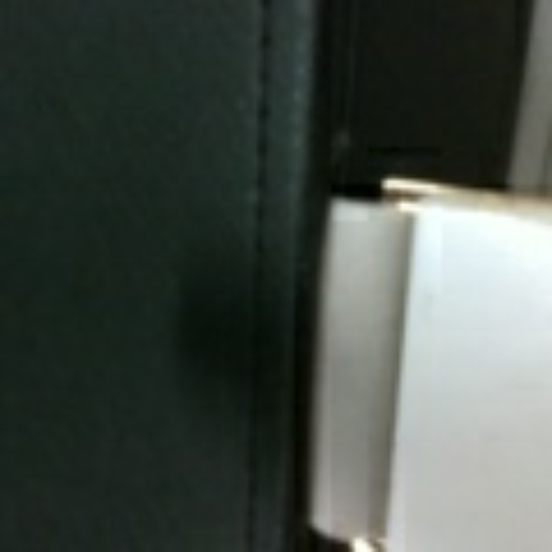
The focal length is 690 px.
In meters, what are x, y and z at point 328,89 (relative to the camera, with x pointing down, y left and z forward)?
(-0.021, -0.003, 0.070)

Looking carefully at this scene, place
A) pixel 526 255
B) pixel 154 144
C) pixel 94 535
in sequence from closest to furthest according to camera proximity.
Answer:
1. pixel 526 255
2. pixel 154 144
3. pixel 94 535

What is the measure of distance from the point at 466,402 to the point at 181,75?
4.6 cm

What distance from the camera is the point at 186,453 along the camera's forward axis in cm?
9.4

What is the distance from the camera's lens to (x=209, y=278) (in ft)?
0.271

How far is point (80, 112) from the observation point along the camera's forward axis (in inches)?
3.60

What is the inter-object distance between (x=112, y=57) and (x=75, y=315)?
0.039 meters

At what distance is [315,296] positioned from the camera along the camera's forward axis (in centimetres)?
7.6

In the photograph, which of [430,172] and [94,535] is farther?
[94,535]

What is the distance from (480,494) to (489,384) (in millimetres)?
12

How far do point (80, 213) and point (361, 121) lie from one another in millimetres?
44

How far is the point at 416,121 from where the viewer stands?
82 millimetres

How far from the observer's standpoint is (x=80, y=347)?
0.106 m

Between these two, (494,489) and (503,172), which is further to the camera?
(503,172)

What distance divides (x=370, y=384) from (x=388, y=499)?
0.014 meters

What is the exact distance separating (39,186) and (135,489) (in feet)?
0.154

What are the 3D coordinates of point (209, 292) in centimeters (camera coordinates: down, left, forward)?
(-0.1, 1.1, 8.3)

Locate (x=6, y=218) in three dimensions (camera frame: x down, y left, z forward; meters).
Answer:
(-0.013, 0.046, 0.111)

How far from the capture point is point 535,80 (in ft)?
0.326

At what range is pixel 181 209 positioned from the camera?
83mm

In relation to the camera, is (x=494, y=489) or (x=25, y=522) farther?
(x=25, y=522)

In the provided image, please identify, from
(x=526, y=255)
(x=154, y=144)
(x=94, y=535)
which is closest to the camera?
(x=526, y=255)

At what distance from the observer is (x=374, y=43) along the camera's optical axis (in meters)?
0.073
